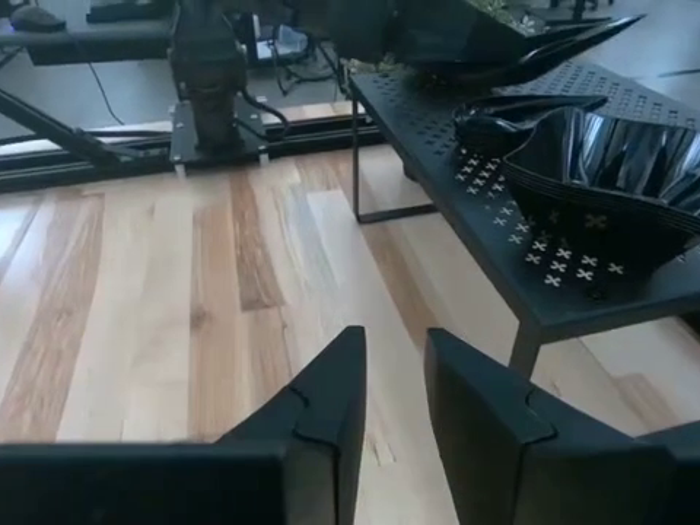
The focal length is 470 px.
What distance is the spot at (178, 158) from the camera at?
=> 59.0cm
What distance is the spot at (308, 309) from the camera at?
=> 41.1cm
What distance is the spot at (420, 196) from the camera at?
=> 55.6cm
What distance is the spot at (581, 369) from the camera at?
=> 35.4cm
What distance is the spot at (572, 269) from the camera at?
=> 21.6cm
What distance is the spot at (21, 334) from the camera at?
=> 39.3cm
